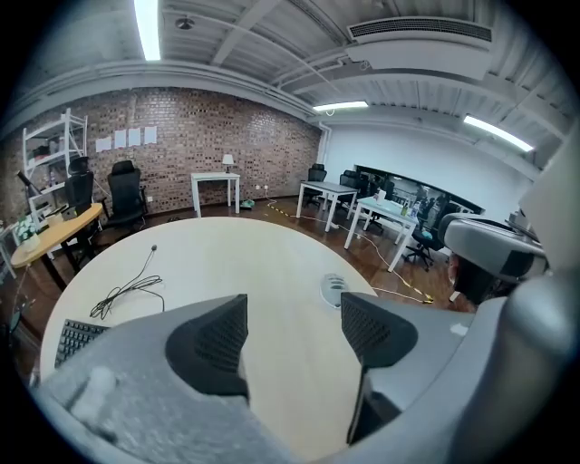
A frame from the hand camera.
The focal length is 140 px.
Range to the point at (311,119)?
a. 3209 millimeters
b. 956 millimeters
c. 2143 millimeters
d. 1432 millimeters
a
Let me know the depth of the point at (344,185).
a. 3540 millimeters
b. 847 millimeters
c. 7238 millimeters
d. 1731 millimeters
a
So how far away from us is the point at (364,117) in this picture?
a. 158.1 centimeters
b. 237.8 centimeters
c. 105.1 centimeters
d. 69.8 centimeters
b
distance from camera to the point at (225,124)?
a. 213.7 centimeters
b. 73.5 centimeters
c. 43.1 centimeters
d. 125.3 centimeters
a
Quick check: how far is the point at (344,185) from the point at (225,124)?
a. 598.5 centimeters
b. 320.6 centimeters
b
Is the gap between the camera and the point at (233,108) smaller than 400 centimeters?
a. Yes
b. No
a
